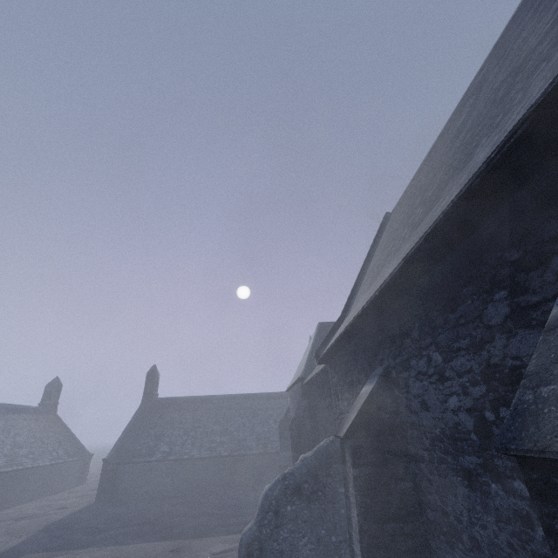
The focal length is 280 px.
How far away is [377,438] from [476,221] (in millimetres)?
3813

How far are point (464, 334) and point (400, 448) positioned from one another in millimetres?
2625

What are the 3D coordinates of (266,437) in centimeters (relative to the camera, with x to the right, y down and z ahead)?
(-133, 1669, 2942)

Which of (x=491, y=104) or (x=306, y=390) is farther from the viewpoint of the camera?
(x=306, y=390)

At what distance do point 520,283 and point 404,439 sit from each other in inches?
136

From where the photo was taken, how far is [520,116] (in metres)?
2.11

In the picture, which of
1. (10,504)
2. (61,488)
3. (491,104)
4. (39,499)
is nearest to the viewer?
(491,104)

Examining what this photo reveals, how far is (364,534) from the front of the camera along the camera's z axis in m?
4.21

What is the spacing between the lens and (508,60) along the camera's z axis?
4.93m

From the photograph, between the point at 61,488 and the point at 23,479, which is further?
the point at 61,488

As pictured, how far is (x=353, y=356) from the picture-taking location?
7.25 metres

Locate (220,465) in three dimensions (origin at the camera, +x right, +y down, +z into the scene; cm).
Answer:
(-570, 1802, 2702)

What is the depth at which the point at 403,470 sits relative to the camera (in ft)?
15.1

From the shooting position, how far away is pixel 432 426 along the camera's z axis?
4004 millimetres

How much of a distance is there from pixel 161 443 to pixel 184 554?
699 inches

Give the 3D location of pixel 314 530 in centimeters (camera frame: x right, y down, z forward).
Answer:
(87, 616, 684)

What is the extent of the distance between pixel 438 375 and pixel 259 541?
6381 mm

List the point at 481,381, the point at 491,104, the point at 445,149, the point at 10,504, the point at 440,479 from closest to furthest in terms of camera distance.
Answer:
1. the point at 481,381
2. the point at 440,479
3. the point at 491,104
4. the point at 445,149
5. the point at 10,504

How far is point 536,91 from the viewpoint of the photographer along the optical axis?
2154 mm

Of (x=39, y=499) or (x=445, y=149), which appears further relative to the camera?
(x=39, y=499)

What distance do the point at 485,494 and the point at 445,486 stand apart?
755mm

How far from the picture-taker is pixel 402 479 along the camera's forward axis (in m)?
4.56

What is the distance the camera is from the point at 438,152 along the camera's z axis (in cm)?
765
